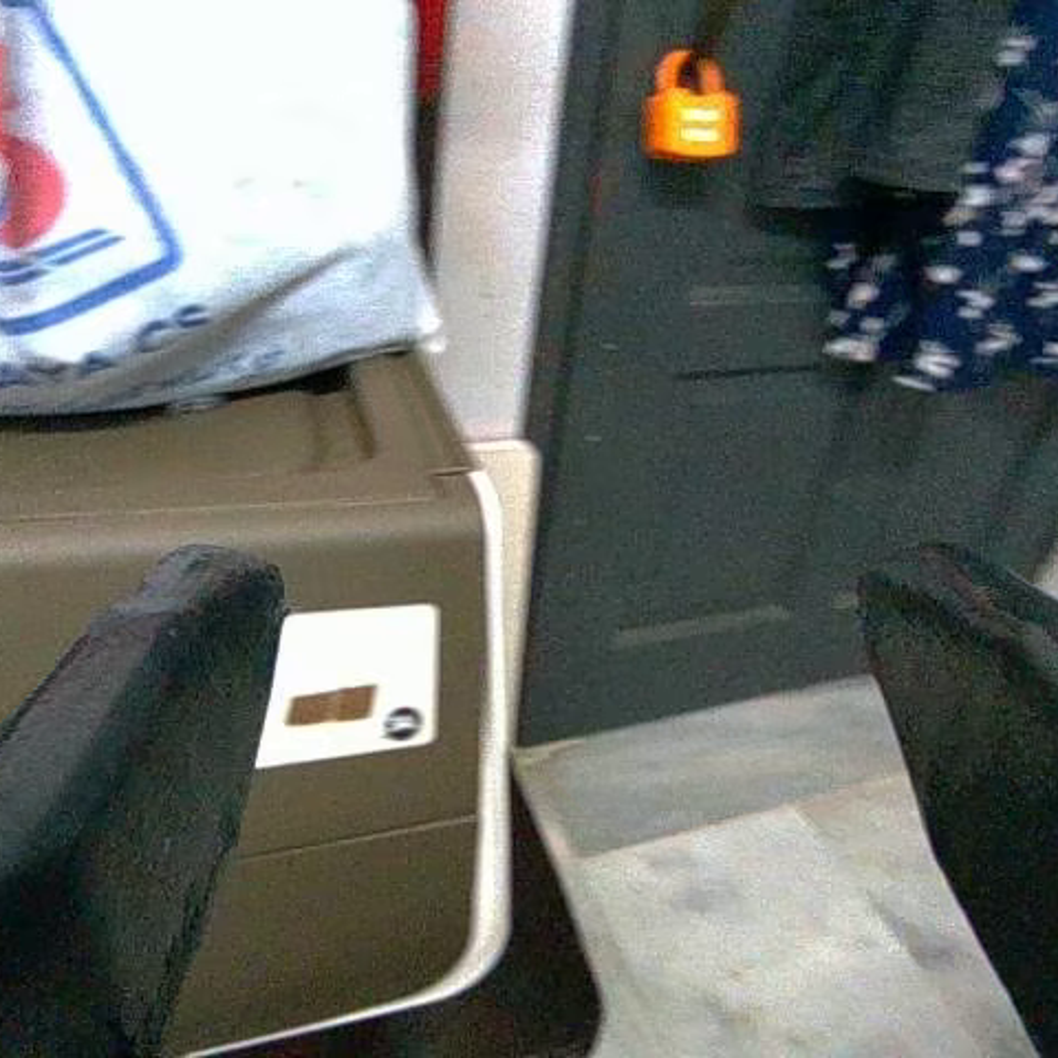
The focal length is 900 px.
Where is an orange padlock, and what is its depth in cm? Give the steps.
Location: (688, 109)
Edge pixels: (691, 49), (691, 162)
Size in the image = 162 − 49 = 113 px
Actual size ≈ 8.2 cm
Depth = focal length × actual size / size in the image = 900 × 8.2 / 113 = 65.3 cm
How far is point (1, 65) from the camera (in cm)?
24.9
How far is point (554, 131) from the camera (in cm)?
68.9
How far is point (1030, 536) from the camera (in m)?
1.197
